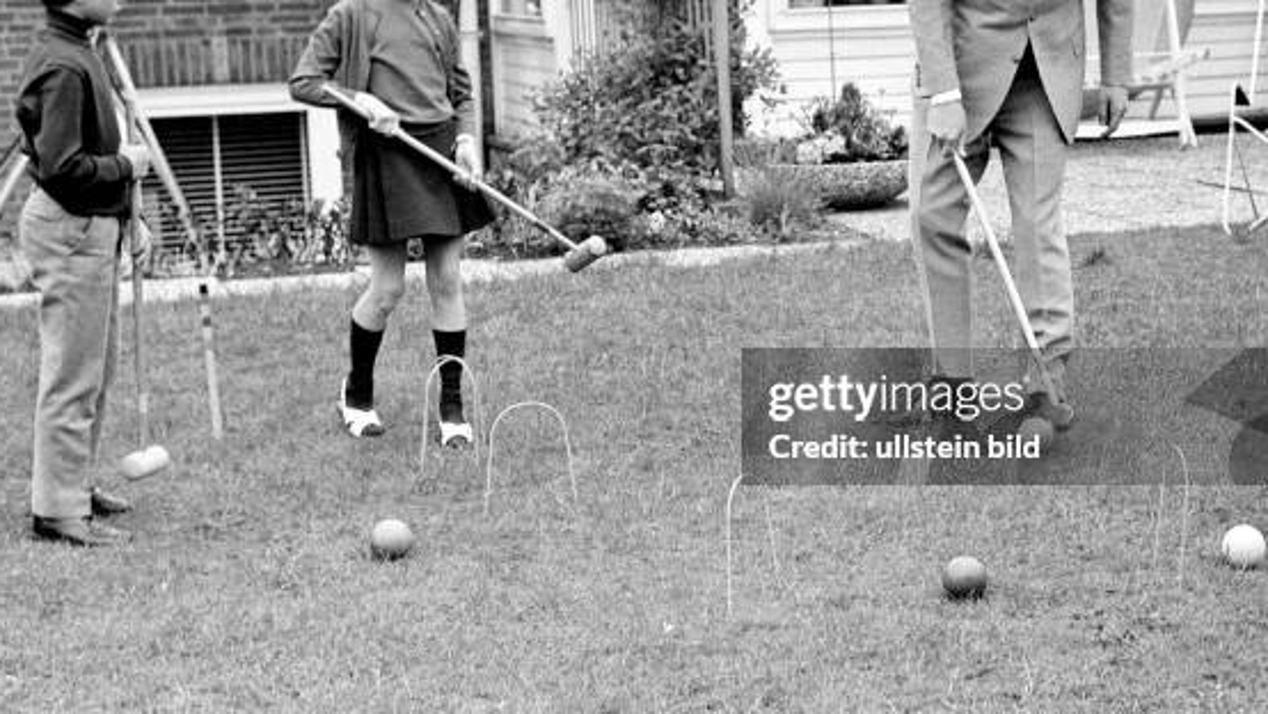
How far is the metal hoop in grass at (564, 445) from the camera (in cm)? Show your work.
Edge pixels: (552, 404), (485, 513)
True span ~ 33.9 cm
Span in the image = sqrt((552 - 485)**2 + (513 - 404)**2) = 128 px
Focal length ~ 2360 px
Depth = focal length * true span / span in the image = 2360 * 33.9 / 128 = 625.0 cm
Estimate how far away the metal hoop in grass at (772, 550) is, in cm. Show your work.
Edge pixels: (730, 482), (733, 615)
True span ~ 31.7 cm
Span in the image = sqrt((733 - 730)**2 + (615 - 482)**2) = 133 px
Depth = focal length * true span / span in the image = 2360 * 31.7 / 133 = 562.5 cm
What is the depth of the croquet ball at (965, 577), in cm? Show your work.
Edge pixels: (941, 577), (988, 577)
True span ~ 10.6 cm
Span in the image = 988 - 941 = 47 px
Depth = focal length * true span / span in the image = 2360 * 10.6 / 47 = 532.3 cm
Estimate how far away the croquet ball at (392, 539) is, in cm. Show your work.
Edge pixels: (368, 539), (415, 540)
True span ~ 11.5 cm
Span in the image = sqrt((415 - 368)**2 + (540 - 539)**2) = 47 px
Depth = focal length * true span / span in the image = 2360 * 11.5 / 47 = 577.4 cm
